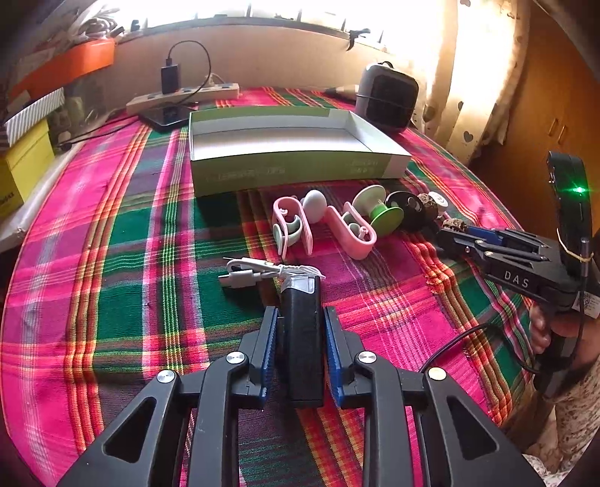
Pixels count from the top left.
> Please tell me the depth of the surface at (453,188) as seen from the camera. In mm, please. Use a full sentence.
The estimated depth of the surface at (453,188) from the camera is 290 millimetres.
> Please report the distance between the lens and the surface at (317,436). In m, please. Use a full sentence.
From the lens, the surface at (317,436) is about 0.09 metres away.
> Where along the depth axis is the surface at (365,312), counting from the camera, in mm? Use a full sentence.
The camera is separated from the surface at (365,312) by 139 millimetres.
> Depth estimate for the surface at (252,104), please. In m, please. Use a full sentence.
From the viewpoint of this photo, the surface at (252,104) is 0.38 metres away.
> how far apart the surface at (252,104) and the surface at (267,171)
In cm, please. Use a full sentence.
From the surface at (252,104) to the surface at (267,171) it is 30 centimetres.
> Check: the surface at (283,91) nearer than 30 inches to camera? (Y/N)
Y
